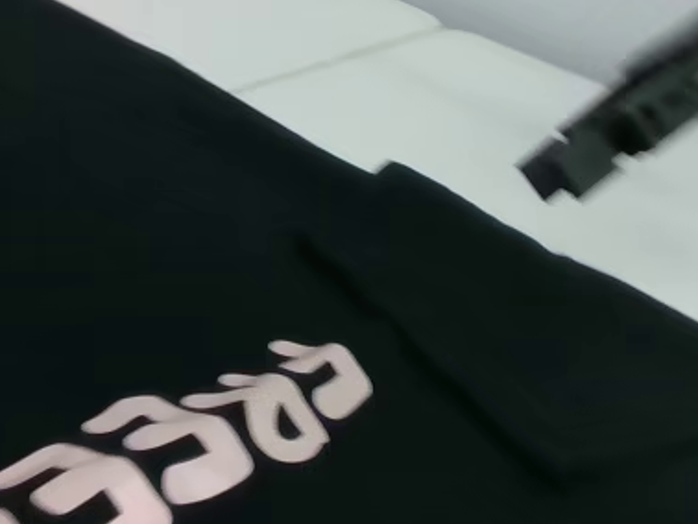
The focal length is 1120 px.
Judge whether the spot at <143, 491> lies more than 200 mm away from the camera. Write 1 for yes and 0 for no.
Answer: 1
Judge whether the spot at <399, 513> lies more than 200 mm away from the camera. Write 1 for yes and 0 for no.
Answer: 1
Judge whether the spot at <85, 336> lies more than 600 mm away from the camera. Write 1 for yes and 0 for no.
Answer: 0
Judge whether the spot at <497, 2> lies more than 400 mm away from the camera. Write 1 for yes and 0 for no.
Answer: 1
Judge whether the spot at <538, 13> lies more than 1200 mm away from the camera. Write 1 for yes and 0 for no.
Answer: 0
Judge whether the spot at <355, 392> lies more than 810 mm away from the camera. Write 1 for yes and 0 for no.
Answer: 0
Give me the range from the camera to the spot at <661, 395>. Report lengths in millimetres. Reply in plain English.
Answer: It's about 462 mm away.
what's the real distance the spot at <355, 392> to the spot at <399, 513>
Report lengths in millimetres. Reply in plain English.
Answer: Close to 59 mm.
